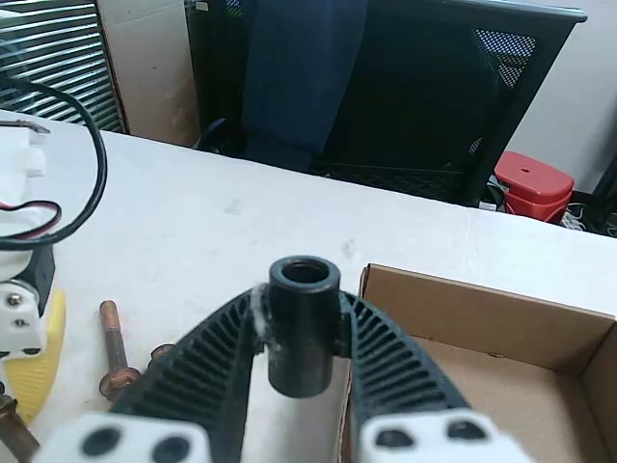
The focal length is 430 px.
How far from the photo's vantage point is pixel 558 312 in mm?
268

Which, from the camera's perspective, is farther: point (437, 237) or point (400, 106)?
point (400, 106)

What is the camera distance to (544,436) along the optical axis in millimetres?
247

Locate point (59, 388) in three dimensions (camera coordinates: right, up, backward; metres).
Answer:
(-0.136, -0.082, -0.230)

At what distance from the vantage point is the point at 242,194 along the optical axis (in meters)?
0.427

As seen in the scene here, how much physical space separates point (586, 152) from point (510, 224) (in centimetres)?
237.8

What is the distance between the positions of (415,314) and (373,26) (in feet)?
1.235

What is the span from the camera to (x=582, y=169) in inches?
96.98

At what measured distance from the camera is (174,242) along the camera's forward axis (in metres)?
0.348

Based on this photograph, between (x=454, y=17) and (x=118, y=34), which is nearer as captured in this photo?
(x=454, y=17)

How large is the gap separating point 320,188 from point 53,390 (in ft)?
0.984

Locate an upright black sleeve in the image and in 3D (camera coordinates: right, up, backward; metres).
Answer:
(304,318), at (-0.003, -0.023, -0.115)

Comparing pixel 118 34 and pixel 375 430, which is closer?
pixel 375 430

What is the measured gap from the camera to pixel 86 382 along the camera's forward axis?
235 mm

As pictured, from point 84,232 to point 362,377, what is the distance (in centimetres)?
31.7

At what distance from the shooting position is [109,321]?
0.855 ft

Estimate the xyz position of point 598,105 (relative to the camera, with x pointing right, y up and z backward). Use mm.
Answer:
(1461, 657, -2265)

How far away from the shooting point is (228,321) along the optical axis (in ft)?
0.374
